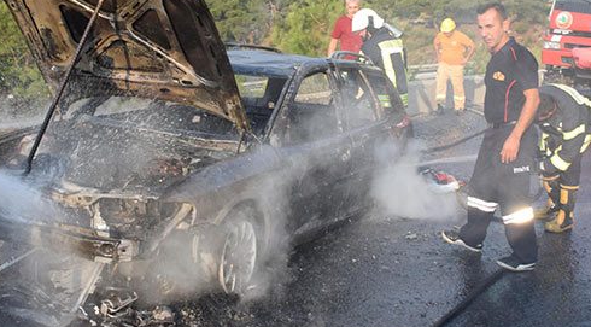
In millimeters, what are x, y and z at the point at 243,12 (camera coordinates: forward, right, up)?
(42485, -2919, 8400)

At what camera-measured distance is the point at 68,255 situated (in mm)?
4111

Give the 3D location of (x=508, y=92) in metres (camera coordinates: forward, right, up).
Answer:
(5.63, 1.54, 0.52)

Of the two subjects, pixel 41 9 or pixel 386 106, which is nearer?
pixel 41 9

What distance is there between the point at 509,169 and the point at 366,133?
1.12 meters

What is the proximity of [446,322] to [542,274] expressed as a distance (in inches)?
50.5

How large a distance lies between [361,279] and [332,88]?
1488 millimetres

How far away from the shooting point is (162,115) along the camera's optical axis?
559 centimetres

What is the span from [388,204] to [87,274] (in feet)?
10.7

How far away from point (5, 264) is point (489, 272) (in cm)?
321

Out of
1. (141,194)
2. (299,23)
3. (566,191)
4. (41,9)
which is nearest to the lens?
(141,194)

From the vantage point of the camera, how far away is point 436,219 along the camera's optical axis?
6751mm

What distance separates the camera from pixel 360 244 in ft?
19.4

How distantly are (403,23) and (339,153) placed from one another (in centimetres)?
3541

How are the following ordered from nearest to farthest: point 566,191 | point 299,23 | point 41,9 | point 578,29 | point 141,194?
1. point 141,194
2. point 41,9
3. point 566,191
4. point 578,29
5. point 299,23

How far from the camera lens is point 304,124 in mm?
5708

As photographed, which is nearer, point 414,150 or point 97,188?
point 97,188

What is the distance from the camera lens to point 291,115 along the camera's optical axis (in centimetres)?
547

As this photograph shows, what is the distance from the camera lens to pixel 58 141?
16.8 feet

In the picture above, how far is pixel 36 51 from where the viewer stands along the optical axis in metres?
5.25

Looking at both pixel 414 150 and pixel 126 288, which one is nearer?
pixel 126 288

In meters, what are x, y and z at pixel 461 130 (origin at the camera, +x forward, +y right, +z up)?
(11.80, 2.51, 0.50)

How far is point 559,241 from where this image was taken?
249 inches
